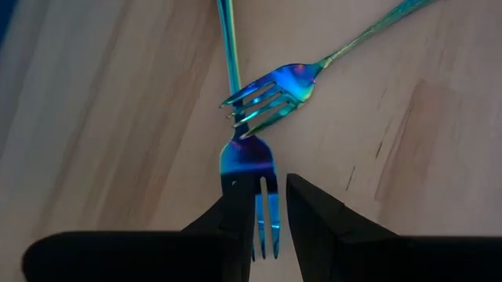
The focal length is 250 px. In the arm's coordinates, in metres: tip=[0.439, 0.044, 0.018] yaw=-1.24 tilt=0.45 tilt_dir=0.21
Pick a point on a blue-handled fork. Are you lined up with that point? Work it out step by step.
Blue-handled fork: pixel (246, 160)
Where the gripper would land: (271, 185)
Gap right in the image ~ -0.013 m
Gap up in the image ~ 0.013 m
Image right, in the arm's axes = (cos(yaw), sin(yaw)) = (cos(-1.24), sin(-1.24)) = (0.325, -0.946)
Image up, in the arm's axes = (-sin(yaw), cos(yaw)) = (0.946, 0.325)
Move = gap right * image right + gap up * image up = -0.013 * (0.325, -0.946) + 0.013 * (0.946, 0.325) = (0.008, 0.017) m
Goal = tip + move = (0.439, 0.044) + (0.008, 0.017) = (0.447, 0.061) m
Distance to move = sqrt(0.008**2 + 0.017**2) = 0.019 m
Lined up (within 0.02 m)? 0.019 < 0.02, so yes
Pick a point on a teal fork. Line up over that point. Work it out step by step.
Teal fork: pixel (288, 83)
Where the gripper would land: (271, 185)
Gap right in the image ~ 0.009 m
Gap up in the image ~ 0.052 m
Image right, in the arm's axes = (cos(yaw), sin(yaw)) = (cos(-1.24), sin(-1.24)) = (0.325, -0.946)
Image up, in the arm's axes = (-sin(yaw), cos(yaw)) = (0.946, 0.325)
Move = gap right * image right + gap up * image up = 0.009 * (0.325, -0.946) + 0.052 * (0.946, 0.325) = (0.052, 0.008) m
Goal = tip + move = (0.439, 0.044) + (0.052, 0.008) = (0.491, 0.052) m
Distance to move = sqrt(0.052**2 + 0.008**2) = 0.053 m
Lined up before moving (within 0.02 m)? 0.053 >= 0.02, so no
